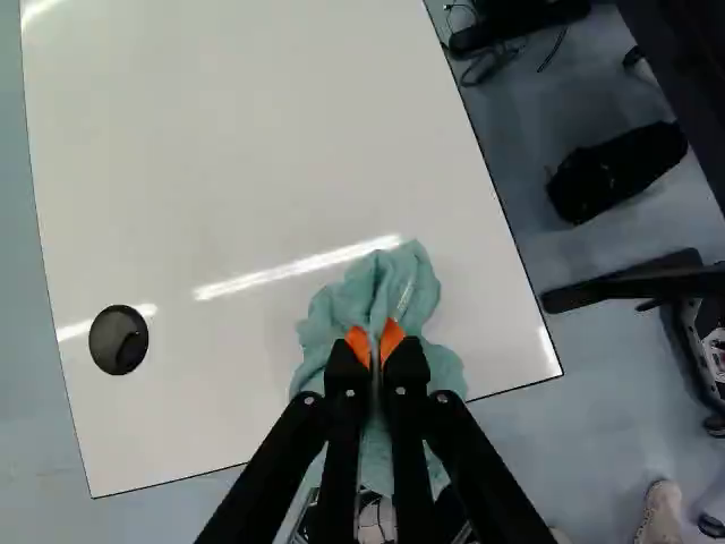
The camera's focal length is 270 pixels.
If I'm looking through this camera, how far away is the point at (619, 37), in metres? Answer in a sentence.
Seen from the camera, the point at (619, 37) lies at a depth of 1.07m.
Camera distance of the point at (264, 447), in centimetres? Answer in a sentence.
From the viewpoint of this photo, the point at (264, 447) is 10cm away.
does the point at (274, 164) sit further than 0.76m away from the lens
no
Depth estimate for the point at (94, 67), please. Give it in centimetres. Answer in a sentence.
The range from the camera to the point at (94, 67) is 37cm.
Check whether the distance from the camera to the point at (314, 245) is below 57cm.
yes
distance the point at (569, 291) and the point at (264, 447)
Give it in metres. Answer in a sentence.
The distance separating the point at (569, 291) and the point at (264, 447) is roughly 1.18m.
